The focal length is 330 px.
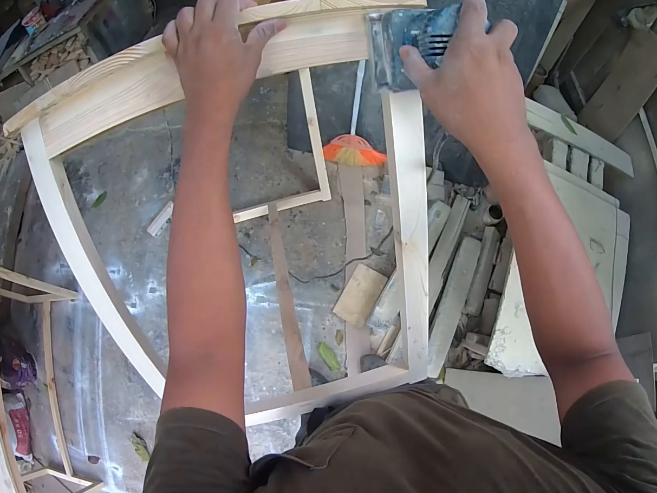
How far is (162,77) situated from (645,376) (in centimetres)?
170.2

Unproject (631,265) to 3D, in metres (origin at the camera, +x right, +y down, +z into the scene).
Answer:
(1.212, 0.070, 0.930)

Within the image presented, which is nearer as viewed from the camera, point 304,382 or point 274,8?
point 274,8

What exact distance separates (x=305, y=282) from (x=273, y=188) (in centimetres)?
51.8

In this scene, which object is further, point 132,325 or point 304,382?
point 304,382

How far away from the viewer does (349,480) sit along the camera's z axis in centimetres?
20.7

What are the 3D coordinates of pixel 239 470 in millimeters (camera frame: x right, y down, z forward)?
(-82, 185, 226)

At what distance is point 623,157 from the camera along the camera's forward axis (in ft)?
3.342

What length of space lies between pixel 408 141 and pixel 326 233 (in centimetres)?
117.5

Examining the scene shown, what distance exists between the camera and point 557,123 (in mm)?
996

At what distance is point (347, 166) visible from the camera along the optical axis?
1.653 m

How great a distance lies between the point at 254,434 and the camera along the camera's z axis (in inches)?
51.57

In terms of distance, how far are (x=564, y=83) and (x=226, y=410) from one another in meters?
2.292

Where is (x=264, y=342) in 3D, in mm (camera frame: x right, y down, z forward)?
(-295, 426, 1445)

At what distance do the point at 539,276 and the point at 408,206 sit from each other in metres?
0.242

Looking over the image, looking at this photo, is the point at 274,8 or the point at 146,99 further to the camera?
the point at 146,99

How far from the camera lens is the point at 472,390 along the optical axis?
1211mm

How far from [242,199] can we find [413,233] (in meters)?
1.313

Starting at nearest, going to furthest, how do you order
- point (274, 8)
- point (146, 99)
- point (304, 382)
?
point (274, 8), point (146, 99), point (304, 382)

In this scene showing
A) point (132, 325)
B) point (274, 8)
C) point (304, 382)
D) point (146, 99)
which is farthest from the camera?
point (304, 382)

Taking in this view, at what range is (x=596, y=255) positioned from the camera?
36.99 inches

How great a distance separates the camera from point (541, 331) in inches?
10.79

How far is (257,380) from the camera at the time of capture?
1.381 m
